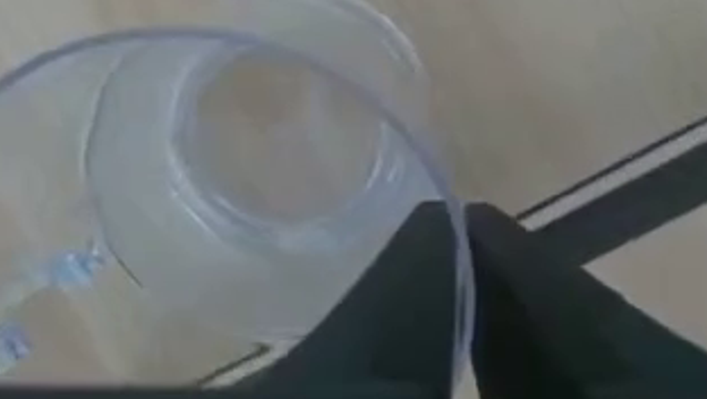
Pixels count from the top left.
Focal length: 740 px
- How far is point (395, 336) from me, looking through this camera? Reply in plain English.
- Looking through the camera, point (395, 336) is about 2.7 inches away.
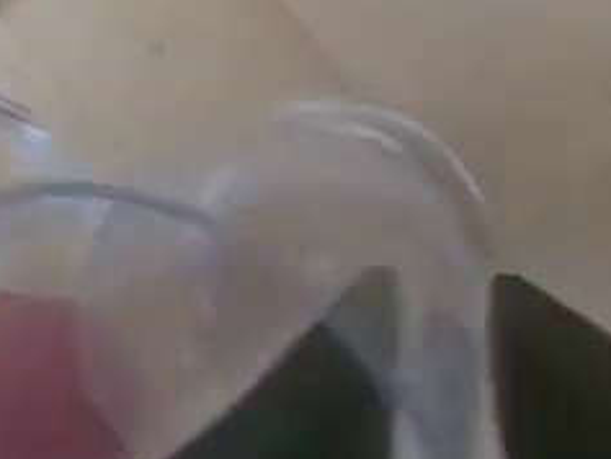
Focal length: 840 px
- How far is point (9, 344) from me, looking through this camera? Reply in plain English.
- Looking through the camera, point (9, 344) is about 7.2 inches away.
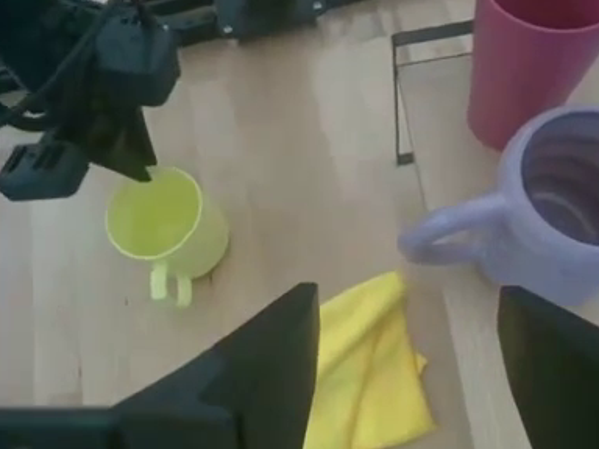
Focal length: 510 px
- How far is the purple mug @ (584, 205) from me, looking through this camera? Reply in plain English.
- Looking through the camera, the purple mug @ (584, 205) is about 10.6 inches away.
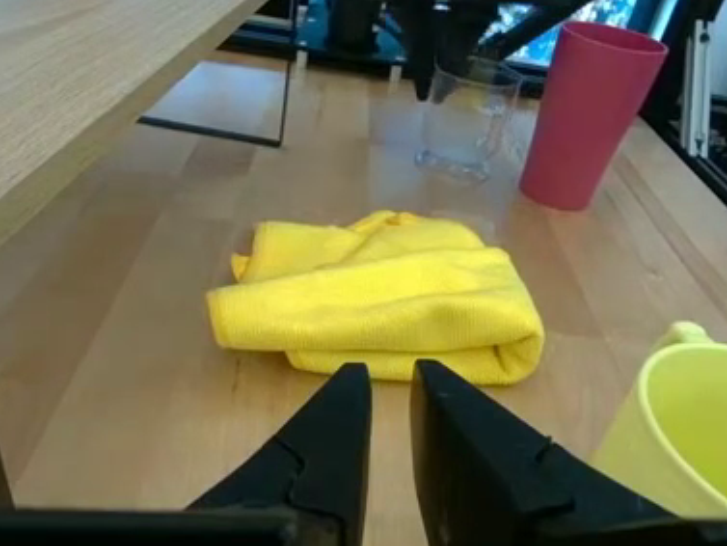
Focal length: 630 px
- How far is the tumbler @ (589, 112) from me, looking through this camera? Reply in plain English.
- Looking through the camera, the tumbler @ (589, 112) is about 18.5 inches away.
